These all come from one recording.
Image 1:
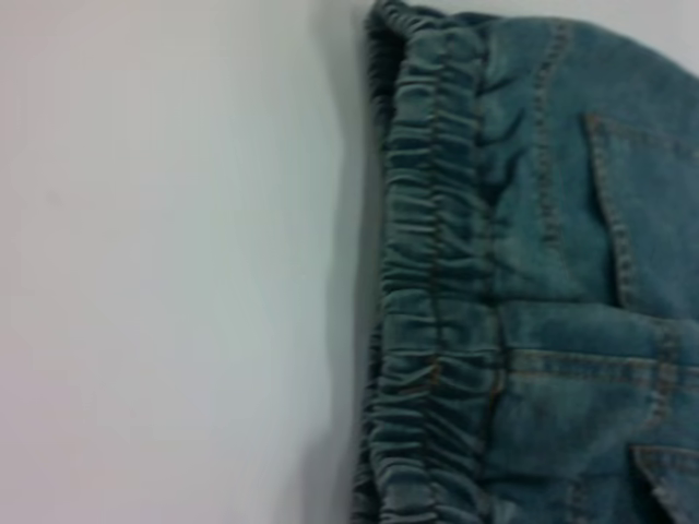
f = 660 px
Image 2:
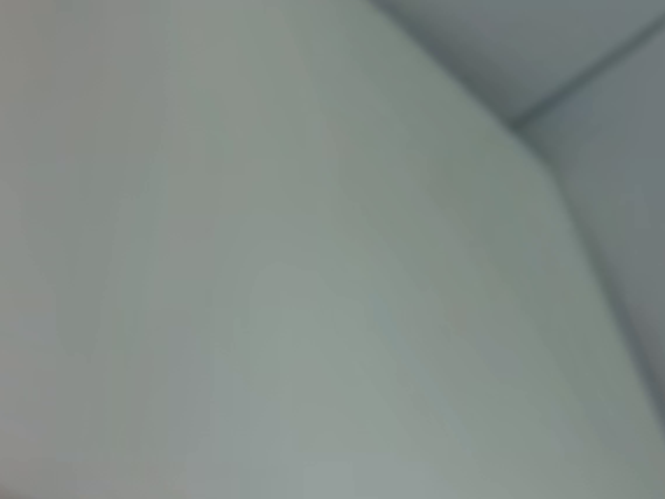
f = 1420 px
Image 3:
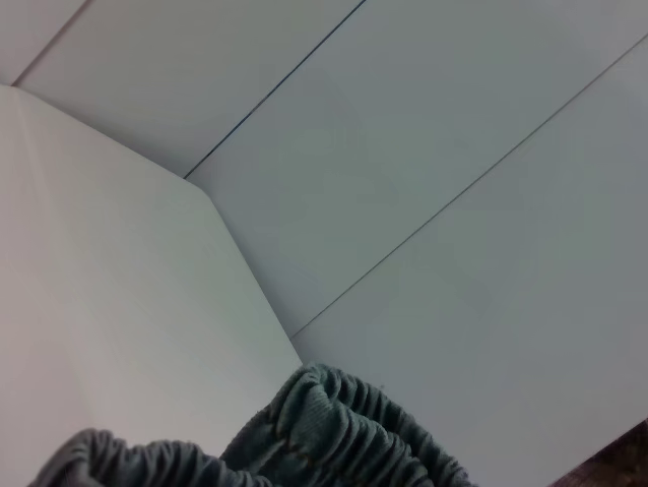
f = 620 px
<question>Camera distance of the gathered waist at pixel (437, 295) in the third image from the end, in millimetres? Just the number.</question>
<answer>239</answer>
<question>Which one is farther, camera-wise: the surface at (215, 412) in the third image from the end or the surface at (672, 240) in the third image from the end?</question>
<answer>surface at (672, 240) in the third image from the end</answer>
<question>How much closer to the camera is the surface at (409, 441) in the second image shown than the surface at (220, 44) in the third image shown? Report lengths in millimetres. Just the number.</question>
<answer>241</answer>
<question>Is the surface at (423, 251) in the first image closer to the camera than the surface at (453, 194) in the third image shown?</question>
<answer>Yes.</answer>
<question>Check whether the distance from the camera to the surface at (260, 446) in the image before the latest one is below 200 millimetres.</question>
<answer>No.</answer>
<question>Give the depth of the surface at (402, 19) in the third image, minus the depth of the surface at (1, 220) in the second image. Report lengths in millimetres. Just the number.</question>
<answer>408</answer>
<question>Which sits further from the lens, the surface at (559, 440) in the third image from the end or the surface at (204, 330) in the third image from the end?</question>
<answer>surface at (559, 440) in the third image from the end</answer>
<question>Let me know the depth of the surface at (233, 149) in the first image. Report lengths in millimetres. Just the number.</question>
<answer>227</answer>
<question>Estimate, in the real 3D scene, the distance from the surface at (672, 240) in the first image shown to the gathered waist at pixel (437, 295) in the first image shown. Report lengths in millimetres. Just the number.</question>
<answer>156</answer>
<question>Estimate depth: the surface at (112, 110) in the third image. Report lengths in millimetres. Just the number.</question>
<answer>913</answer>
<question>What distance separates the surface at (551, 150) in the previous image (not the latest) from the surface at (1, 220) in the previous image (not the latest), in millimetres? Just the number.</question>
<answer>731</answer>
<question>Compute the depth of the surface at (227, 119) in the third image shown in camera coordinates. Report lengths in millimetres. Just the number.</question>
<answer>998</answer>
